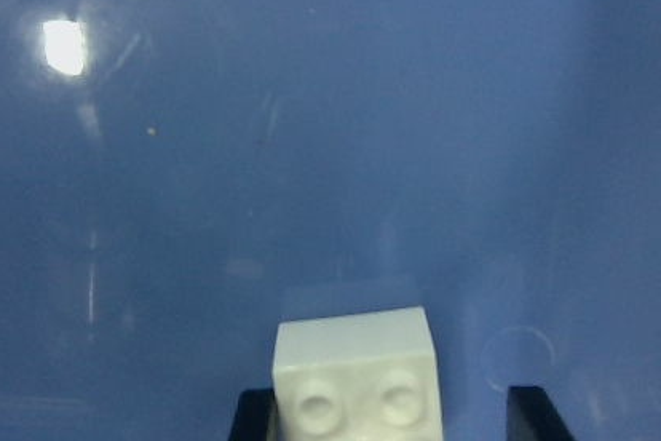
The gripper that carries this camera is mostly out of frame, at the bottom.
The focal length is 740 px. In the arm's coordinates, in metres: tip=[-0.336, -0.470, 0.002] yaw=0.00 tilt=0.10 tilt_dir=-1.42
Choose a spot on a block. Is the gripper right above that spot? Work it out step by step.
Block: at (355, 377)
Spot straight below the gripper: (390, 430)
Offset right in the picture ≈ -0.008 m
Offset up in the picture ≈ 0.019 m
Picture right, in the arm's axes = (cos(yaw), sin(yaw)) = (cos(0.00), sin(0.00)) = (1.000, 0.000)
Picture up, in the arm's axes = (-sin(yaw), cos(yaw)) = (0.000, 1.000)
Move = offset right · picture right + offset up · picture up = -0.008 · (1.000, 0.000) + 0.019 · (0.000, 1.000) = (-0.008, 0.019) m
New position = tip + move = (-0.336, -0.470) + (-0.008, 0.019) = (-0.344, -0.451) m
Distance to move = √((-0.008)² + 0.019²) = 0.021 m
Lined up (within 0.02 m)? 0.021 ≥ 0.02, so no
